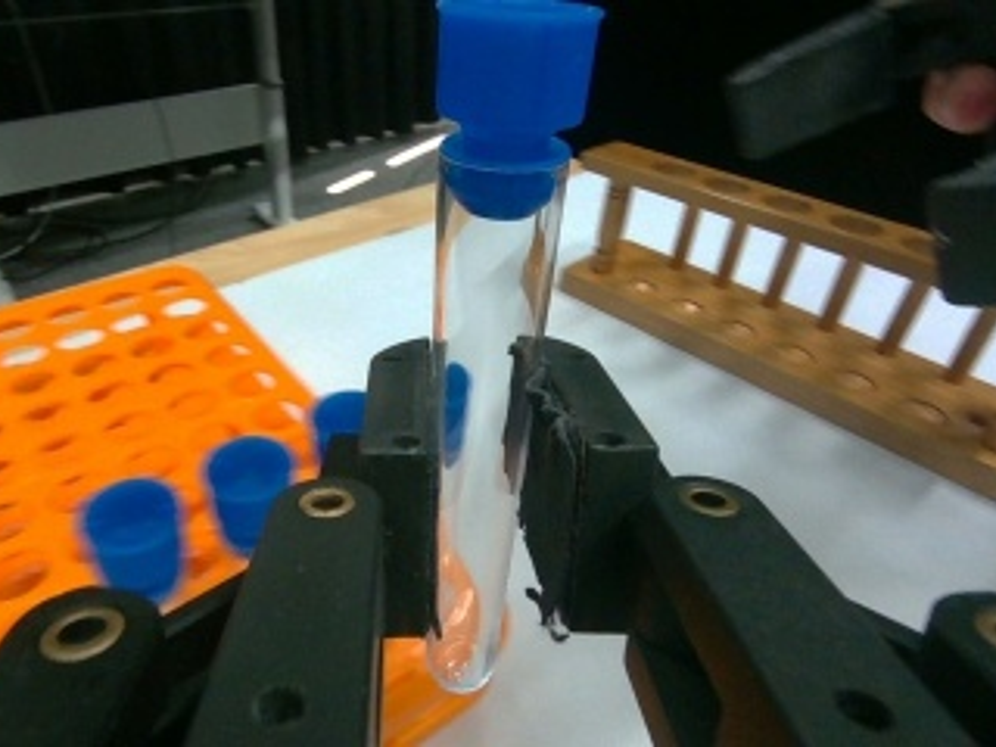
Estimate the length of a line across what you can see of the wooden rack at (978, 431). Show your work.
Actual span ≈ 8.9 cm
Edges: (781, 393), (857, 213)
Apparent span = √((857 − 781)² + (393 − 213)²) = 195 px
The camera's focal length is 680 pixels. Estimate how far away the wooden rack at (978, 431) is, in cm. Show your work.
Distance from the camera = focal length × actual span ÷ apparent span = 680 × 8.9 ÷ 195 = 31.0 cm
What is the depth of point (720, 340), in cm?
35.0
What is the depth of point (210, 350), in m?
0.27
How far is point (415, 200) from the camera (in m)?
0.58
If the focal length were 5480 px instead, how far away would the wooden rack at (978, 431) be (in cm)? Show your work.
Distance from the camera = focal length × actual span ÷ apparent span = 5480 × 8.9 ÷ 195 = 250.1 cm
